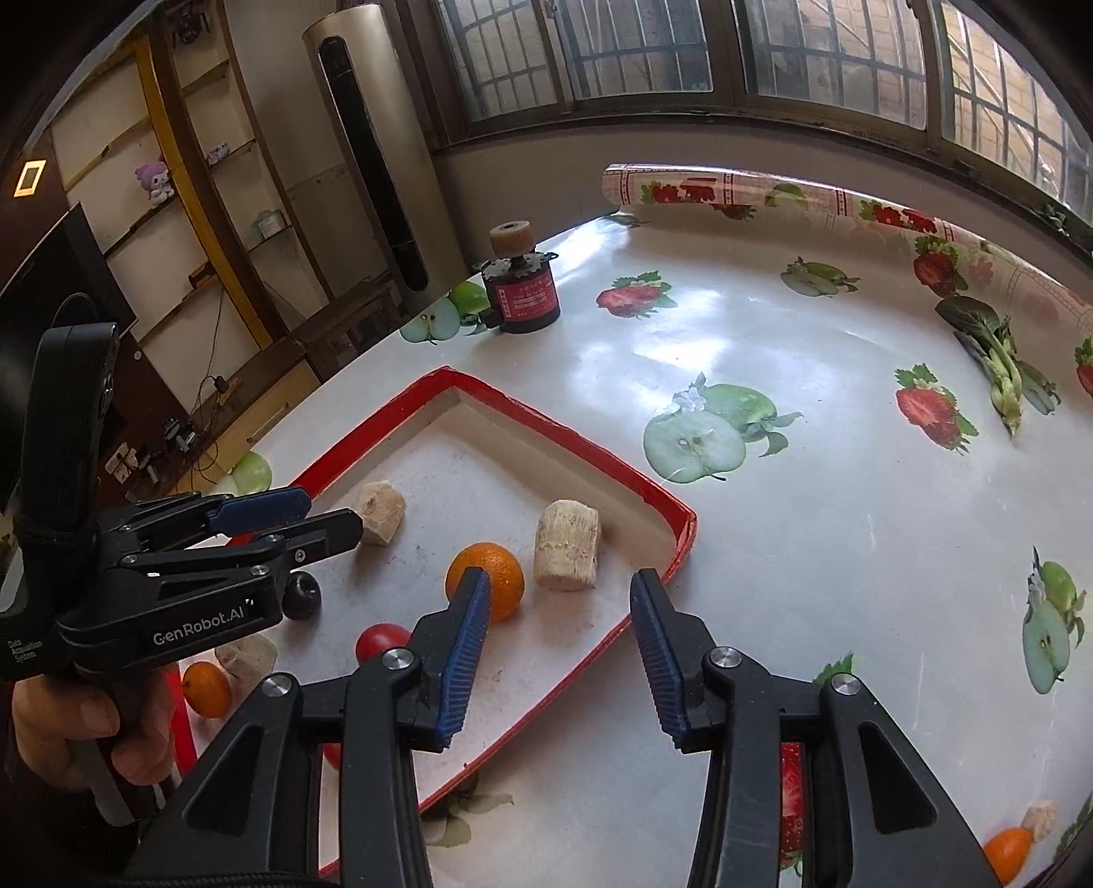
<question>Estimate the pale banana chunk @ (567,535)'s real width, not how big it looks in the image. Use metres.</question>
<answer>~0.026 metres</answer>
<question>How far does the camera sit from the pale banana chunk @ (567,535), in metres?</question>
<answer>~0.177 metres</answer>
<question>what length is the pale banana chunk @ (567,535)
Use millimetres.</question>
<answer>~39 millimetres</answer>
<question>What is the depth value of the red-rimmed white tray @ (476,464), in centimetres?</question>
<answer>~25.0 centimetres</answer>
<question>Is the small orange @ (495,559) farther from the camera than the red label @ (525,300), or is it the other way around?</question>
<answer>the red label</answer>
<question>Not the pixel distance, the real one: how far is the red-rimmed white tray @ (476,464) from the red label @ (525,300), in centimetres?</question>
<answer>~15.4 centimetres</answer>
